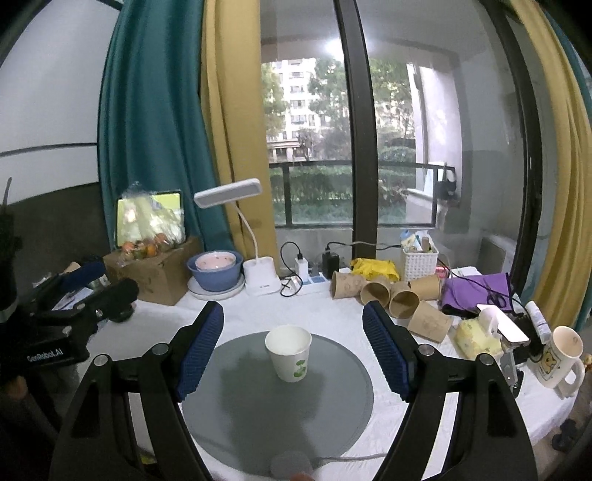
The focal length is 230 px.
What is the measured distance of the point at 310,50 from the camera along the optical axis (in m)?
0.56

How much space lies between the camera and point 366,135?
597 mm

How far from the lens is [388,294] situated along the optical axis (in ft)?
1.71

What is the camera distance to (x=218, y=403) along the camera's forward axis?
282 mm

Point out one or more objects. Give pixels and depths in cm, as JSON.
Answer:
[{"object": "white table", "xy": [318, 310], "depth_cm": 53.8}, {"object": "round grey mat", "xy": [236, 403], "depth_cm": 28.6}, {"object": "desk lamp", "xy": [258, 261], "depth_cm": 66.0}]

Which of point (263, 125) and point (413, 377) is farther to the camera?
point (263, 125)

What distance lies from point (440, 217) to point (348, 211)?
0.35 m

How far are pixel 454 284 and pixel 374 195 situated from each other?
35.2 centimetres

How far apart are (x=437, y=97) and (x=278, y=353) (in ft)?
2.88

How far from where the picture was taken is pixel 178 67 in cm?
48.4

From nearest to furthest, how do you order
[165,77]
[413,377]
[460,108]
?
[413,377]
[165,77]
[460,108]

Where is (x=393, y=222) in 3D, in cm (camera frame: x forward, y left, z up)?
(70.9, -33.7, 6.4)

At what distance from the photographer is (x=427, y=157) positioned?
62.7 cm

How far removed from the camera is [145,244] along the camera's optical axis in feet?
1.76

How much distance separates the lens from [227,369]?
357mm

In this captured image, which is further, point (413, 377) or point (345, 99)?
point (345, 99)

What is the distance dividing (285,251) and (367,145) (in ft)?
1.42

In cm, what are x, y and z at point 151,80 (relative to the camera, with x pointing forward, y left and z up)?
(49.1, 45.7, 52.5)
